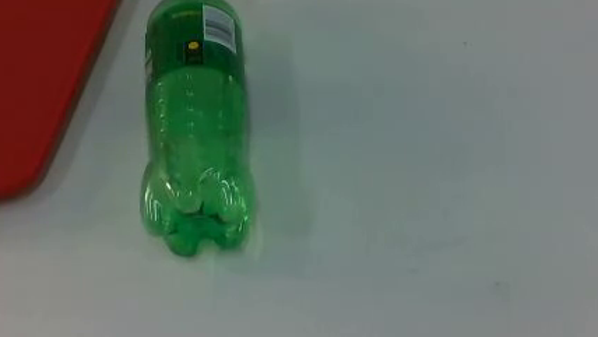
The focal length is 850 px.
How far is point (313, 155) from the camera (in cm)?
52.1
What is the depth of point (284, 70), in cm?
57.3
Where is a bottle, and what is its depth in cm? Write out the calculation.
Position in the image: (197, 196)
Edge pixels: (146, 101), (246, 101)
Size in pixels = 246 - 146 = 100 px
Real size ≈ 5.8 cm
Depth = focal length * real size / size in pixels = 850 * 5.8 / 100 = 49.3 cm
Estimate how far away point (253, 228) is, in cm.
48.7
